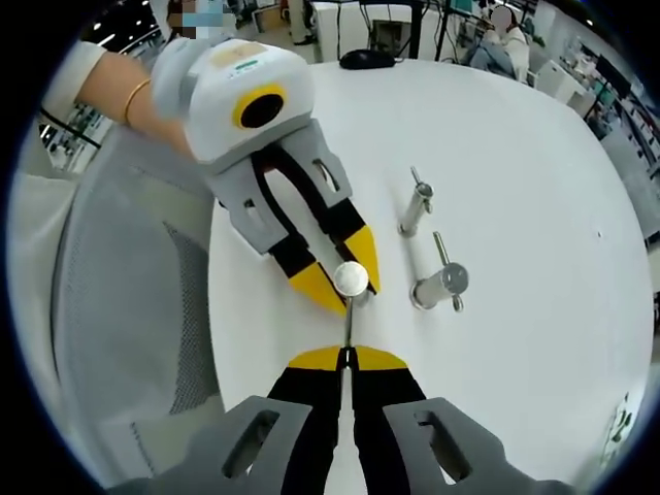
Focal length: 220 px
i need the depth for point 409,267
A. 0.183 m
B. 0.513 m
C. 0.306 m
A.
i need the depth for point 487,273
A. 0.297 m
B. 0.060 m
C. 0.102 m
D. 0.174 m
D.
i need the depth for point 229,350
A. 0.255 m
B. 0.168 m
B.
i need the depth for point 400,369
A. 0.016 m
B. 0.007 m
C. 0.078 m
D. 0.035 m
C.
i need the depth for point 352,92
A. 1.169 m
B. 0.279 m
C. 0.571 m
B.
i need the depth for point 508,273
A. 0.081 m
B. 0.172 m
B.
